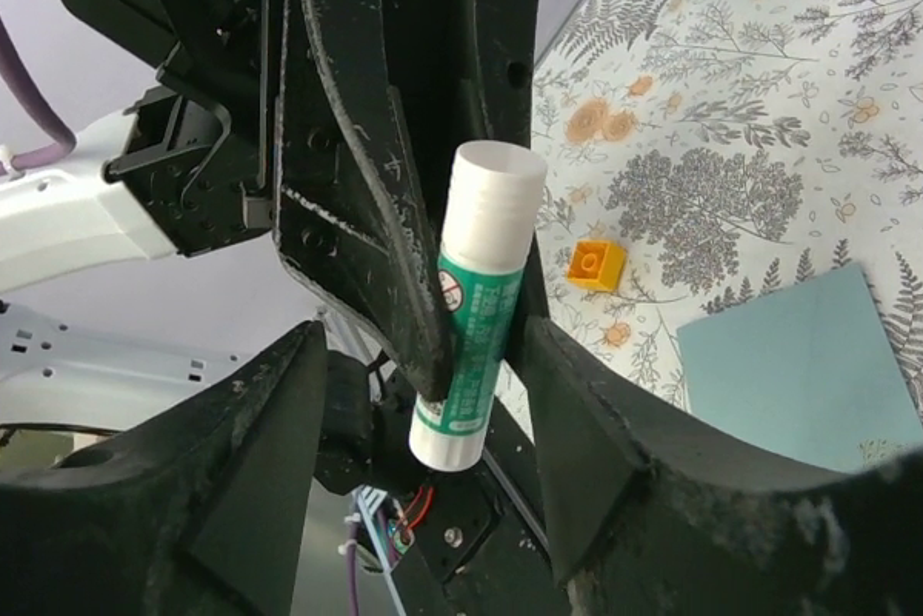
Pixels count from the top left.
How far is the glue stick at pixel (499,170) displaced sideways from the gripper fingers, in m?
0.015 metres right

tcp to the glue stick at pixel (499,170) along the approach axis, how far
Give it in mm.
17 millimetres

